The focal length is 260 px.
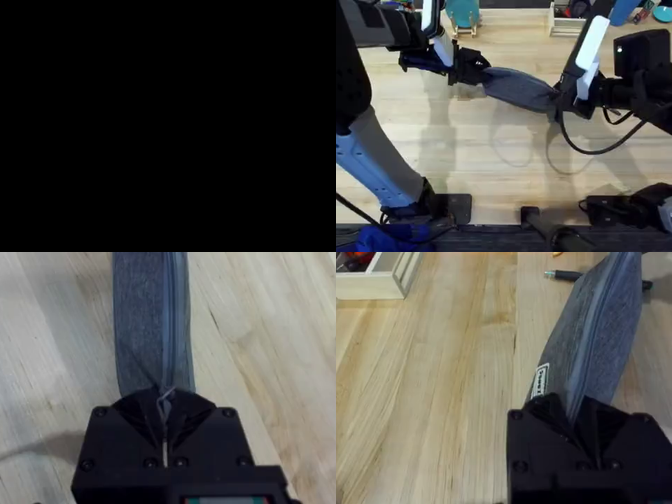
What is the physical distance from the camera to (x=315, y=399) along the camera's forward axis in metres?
0.342

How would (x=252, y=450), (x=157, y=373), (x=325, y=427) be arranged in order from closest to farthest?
1. (x=157, y=373)
2. (x=252, y=450)
3. (x=325, y=427)

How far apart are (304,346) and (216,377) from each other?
14.1cm

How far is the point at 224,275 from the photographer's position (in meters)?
0.329

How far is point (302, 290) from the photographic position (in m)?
0.362

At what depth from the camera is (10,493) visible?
0.232 metres

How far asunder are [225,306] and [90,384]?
190 mm

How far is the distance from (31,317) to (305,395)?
13.34 inches

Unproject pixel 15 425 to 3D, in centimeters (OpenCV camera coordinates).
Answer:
(-14.5, 4.5, 24.1)

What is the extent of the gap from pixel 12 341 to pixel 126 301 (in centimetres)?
12.3

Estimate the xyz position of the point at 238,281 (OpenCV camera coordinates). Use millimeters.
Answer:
(92, -127, 334)

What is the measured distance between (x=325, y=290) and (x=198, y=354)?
0.228 m

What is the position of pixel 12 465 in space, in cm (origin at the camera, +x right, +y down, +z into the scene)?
(-14.5, 8.1, 23.6)

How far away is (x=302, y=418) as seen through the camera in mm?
331

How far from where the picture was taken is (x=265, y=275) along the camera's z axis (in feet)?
1.142

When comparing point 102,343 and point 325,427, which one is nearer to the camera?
point 102,343

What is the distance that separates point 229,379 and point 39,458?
221 mm

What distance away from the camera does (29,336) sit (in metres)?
0.255

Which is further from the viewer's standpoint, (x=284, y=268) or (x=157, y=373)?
(x=284, y=268)

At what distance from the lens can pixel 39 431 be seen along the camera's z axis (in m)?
0.246

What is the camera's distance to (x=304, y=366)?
34.4 cm

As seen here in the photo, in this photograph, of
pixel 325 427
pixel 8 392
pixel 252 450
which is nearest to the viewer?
pixel 8 392
